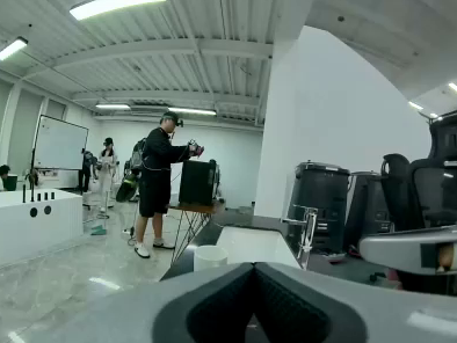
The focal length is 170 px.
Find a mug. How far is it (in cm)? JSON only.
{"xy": [210, 256], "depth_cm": 39.3}
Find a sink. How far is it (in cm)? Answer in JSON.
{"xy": [260, 243], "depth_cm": 75.9}
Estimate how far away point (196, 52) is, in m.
2.093
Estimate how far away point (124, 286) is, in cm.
132.6
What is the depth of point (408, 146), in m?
2.624
